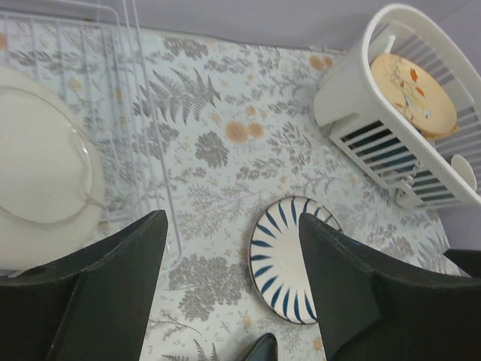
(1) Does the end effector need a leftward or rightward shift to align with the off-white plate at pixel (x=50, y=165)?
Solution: left
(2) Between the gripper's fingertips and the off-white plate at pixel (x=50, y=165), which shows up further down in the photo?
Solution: the gripper's fingertips
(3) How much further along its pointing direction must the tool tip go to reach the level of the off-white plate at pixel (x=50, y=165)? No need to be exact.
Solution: 10cm
